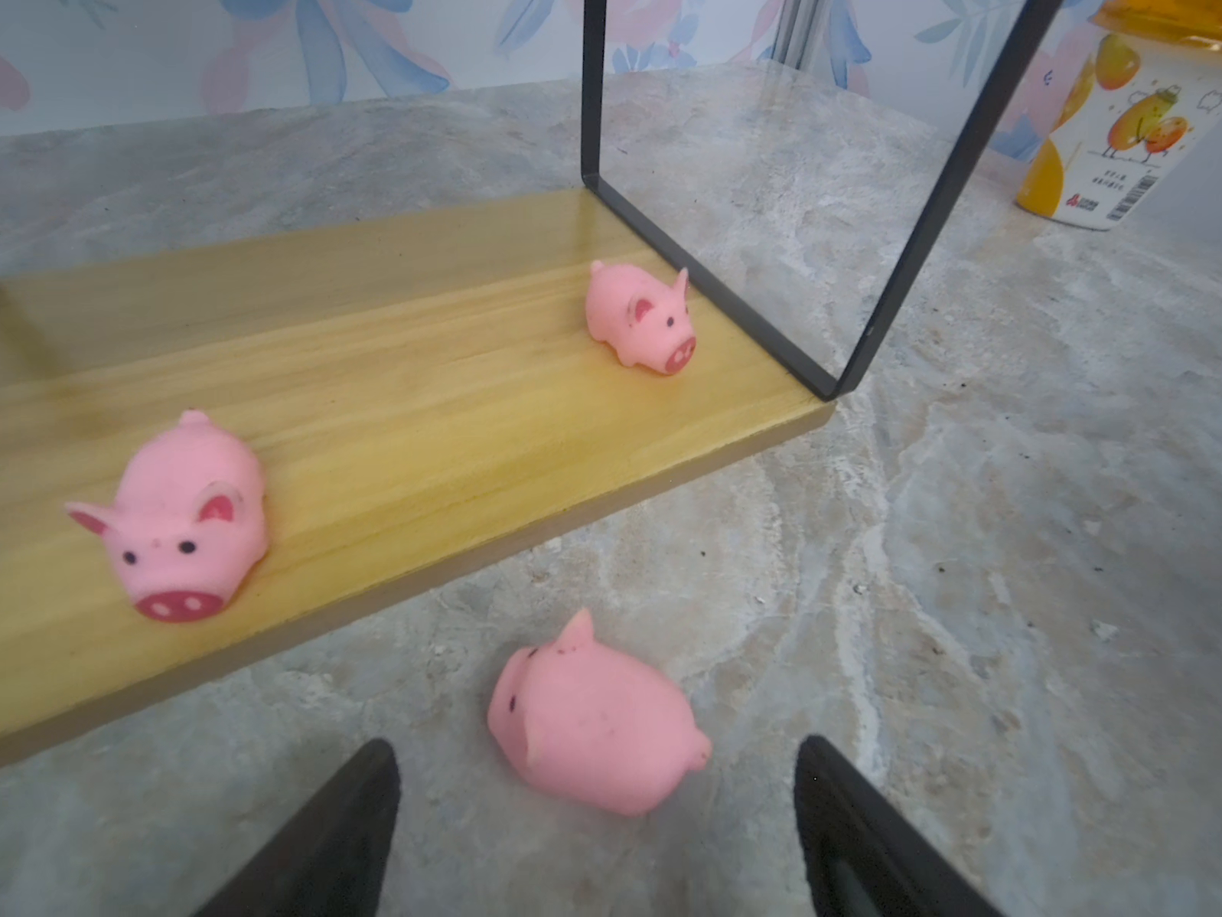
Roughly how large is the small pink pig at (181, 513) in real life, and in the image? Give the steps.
Actual size ≈ 4.0 cm
Opposite edges: (134, 454), (238, 585)
Apparent size = √((238 − 134)² + (585 − 454)²) = 167 px
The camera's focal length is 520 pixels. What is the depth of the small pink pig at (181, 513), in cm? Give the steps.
Depth = focal length × actual size ÷ apparent size = 520 × 4.0 ÷ 167 = 12.5 cm
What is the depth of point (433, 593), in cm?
15.0
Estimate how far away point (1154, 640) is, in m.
0.158
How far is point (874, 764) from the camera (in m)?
0.130
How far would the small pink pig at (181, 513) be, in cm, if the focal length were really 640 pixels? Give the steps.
Depth = focal length × actual size ÷ apparent size = 640 × 4.0 ÷ 167 = 15.3 cm
